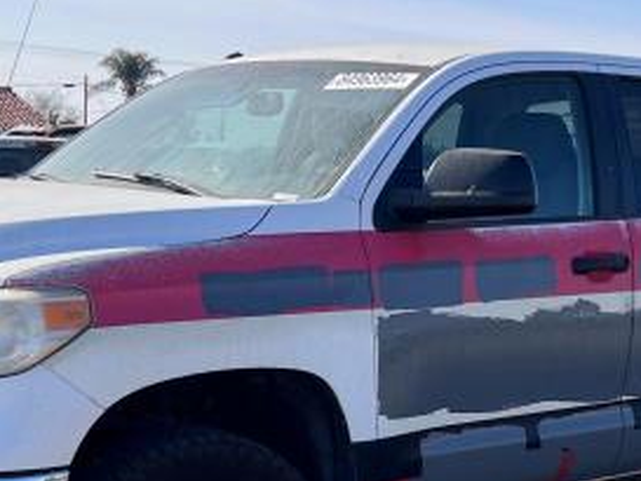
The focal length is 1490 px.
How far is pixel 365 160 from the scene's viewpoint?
461 centimetres

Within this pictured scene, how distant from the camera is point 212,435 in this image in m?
4.15

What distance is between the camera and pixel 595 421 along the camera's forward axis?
5125mm

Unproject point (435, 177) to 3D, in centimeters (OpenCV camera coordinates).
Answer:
(35, -19, 449)

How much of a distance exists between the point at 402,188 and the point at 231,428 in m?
0.91

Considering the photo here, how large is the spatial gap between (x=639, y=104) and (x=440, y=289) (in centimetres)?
140

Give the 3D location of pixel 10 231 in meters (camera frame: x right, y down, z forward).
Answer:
(-0.83, -0.02, 4.02)

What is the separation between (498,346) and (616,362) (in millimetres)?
603

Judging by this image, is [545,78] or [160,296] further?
[545,78]

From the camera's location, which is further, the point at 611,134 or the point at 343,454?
the point at 611,134

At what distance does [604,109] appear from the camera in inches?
211

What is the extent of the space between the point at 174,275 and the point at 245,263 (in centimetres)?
23

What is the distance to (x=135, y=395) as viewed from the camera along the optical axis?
13.5 feet

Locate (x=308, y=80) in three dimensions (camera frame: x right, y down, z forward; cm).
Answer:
(-4, -55, 524)

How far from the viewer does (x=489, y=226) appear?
4.82 meters

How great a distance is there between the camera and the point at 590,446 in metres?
5.10

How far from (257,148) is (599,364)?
1.39m

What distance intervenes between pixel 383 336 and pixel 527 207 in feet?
1.98

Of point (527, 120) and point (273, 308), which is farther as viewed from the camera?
point (527, 120)

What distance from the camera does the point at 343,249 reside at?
4437 mm

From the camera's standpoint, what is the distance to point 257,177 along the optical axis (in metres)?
4.78
